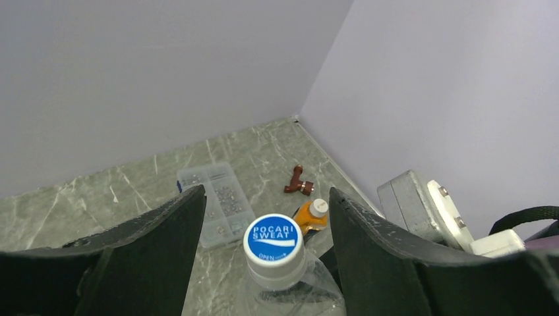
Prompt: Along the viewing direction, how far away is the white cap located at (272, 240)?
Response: The white cap located at (272, 240) is at a depth of 13.7 centimetres.

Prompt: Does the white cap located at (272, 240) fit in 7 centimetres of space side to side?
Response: yes

